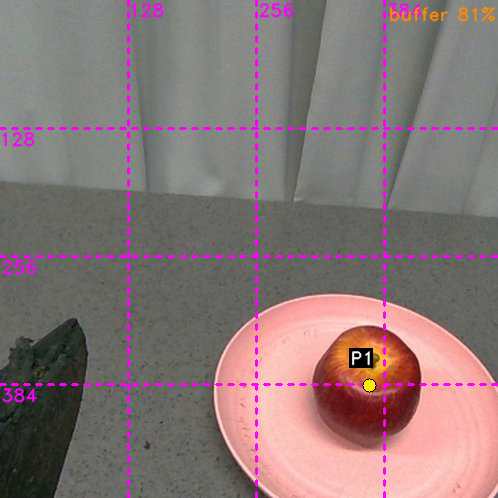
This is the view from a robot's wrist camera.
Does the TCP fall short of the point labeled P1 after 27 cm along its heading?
No.

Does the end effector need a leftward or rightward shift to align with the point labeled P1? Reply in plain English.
Right.

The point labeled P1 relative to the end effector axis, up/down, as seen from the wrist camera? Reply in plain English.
20.4 cm down in the wrist view.

